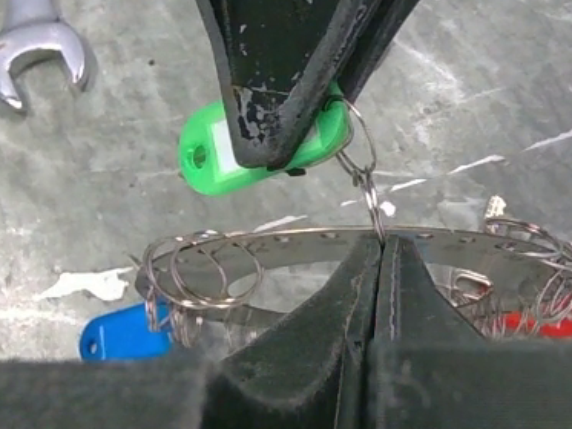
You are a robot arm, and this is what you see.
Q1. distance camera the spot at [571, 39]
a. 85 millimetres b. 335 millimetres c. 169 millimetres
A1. b

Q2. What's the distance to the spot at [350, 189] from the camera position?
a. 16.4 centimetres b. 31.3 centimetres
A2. b

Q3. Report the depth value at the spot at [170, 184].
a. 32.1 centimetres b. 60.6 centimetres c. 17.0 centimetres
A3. a

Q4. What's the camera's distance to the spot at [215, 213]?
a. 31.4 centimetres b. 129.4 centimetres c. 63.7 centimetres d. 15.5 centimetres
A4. a

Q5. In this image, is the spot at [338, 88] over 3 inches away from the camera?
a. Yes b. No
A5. a

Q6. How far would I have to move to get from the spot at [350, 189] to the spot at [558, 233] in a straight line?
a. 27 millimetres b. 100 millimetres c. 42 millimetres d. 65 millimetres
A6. b

